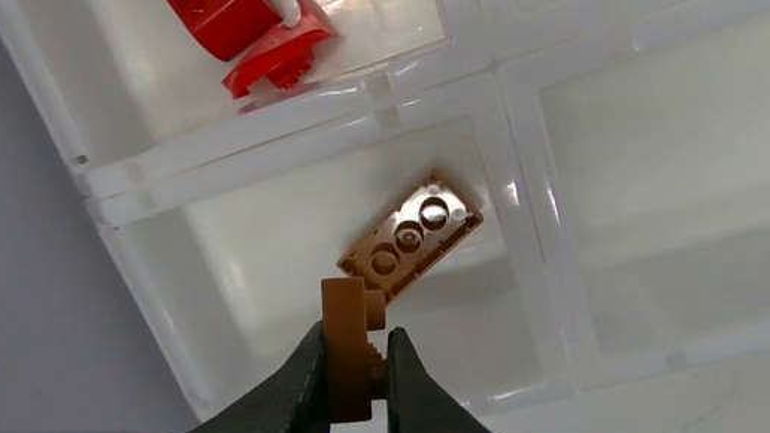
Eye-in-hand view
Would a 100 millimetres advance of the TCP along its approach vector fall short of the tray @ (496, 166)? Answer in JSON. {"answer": false}
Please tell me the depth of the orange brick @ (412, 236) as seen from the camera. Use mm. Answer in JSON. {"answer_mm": 271}
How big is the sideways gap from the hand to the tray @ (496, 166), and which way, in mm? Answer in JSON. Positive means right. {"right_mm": 40}
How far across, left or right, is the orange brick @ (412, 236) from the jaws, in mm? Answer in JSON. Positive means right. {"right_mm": 17}
